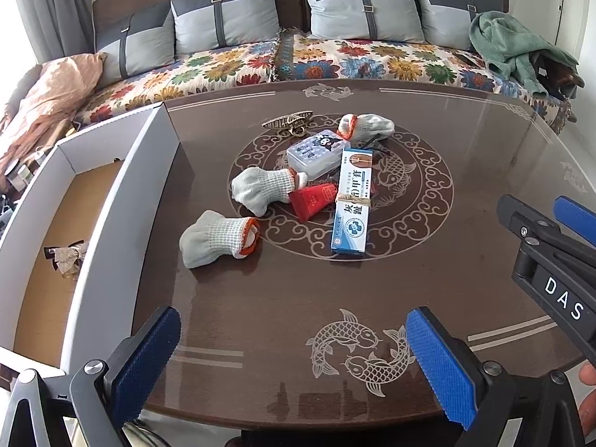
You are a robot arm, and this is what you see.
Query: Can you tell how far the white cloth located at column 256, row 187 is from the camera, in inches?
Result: 14.4 inches
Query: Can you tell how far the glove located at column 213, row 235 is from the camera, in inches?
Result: 13.1 inches
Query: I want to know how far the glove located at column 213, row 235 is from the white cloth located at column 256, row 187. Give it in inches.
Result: 3.4 inches
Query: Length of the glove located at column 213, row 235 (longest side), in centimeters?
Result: 10.2 centimeters
